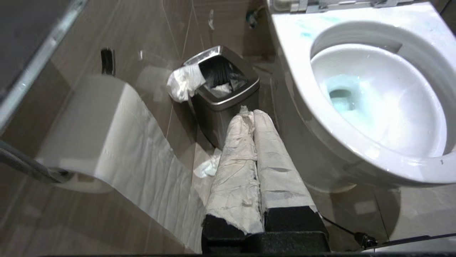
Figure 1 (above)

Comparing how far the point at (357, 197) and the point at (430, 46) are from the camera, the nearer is the point at (430, 46).
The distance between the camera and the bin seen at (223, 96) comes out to 693 mm.
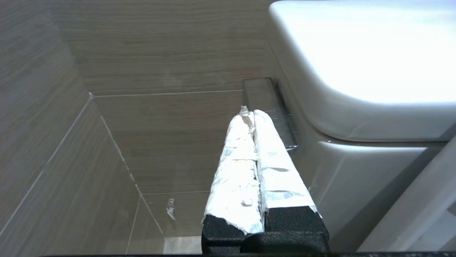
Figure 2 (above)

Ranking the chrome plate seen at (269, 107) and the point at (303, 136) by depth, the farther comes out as the chrome plate seen at (269, 107).
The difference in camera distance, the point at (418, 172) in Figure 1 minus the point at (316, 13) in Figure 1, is -267 mm.
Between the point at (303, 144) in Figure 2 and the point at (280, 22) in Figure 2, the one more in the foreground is the point at (303, 144) in Figure 2.
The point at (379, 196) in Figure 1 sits 740 mm from the camera.
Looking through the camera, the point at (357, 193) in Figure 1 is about 752 mm away.
